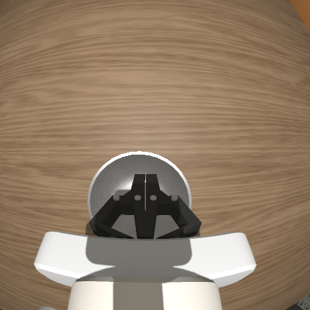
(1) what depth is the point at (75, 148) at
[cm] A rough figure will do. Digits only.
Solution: 20
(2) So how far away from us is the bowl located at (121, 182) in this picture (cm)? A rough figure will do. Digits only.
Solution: 20
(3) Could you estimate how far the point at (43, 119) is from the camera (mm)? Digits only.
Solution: 203
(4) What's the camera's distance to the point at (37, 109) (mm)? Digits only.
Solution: 203
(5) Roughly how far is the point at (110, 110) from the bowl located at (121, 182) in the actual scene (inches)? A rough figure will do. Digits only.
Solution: 4
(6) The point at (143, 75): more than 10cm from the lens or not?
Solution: Yes
